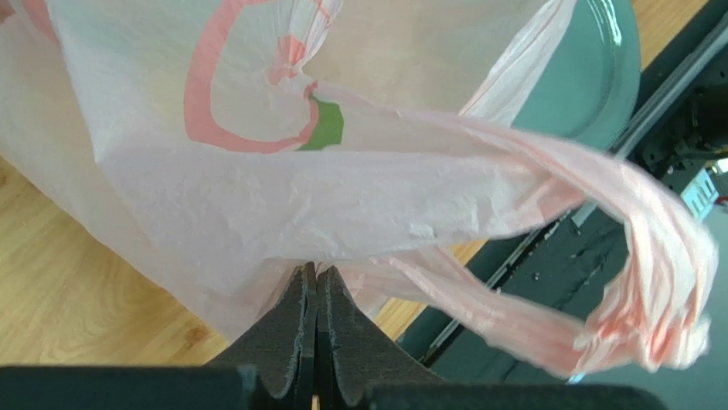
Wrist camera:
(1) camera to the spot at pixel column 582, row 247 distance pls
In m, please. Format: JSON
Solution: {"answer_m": 0.487}
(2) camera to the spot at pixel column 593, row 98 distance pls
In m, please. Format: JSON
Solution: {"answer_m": 0.483}
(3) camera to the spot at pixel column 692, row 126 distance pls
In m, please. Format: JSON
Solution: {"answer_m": 0.533}
